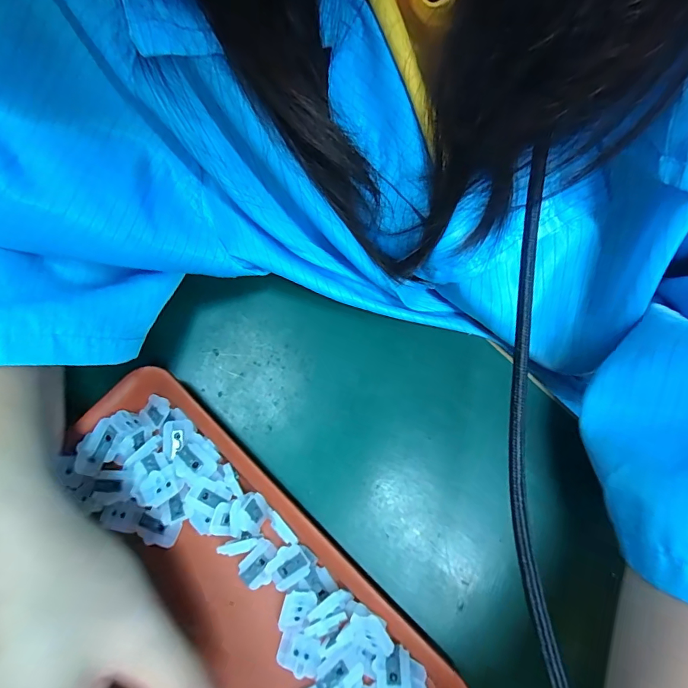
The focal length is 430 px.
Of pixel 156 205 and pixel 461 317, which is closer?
pixel 156 205

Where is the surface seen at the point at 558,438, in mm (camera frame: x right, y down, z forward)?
(120, 53, 239)

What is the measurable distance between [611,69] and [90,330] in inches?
9.23

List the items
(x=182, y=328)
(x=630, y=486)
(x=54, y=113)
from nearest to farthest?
(x=630, y=486)
(x=54, y=113)
(x=182, y=328)

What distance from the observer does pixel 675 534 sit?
0.477 ft

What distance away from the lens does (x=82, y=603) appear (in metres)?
0.146

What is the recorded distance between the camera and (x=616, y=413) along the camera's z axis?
7.15 inches

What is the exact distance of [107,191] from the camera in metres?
0.208

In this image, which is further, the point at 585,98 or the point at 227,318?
the point at 227,318

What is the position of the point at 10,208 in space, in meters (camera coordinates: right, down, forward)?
(-0.146, -0.059, 0.187)

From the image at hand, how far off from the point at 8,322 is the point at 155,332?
76 millimetres

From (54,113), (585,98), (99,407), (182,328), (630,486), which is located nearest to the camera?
(585,98)

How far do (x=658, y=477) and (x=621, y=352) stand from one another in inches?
2.21

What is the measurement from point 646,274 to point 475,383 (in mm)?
101

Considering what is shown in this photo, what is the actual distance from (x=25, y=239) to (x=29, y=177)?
0.030 metres

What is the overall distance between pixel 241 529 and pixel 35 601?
0.091 m

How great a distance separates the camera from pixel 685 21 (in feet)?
0.388

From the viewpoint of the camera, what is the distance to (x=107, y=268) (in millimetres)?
222

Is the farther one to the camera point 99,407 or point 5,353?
point 99,407

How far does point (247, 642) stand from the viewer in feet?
0.724

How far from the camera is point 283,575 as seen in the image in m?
0.212

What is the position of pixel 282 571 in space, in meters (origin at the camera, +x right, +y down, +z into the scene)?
(-0.031, 0.113, 0.213)

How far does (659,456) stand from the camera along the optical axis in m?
0.158
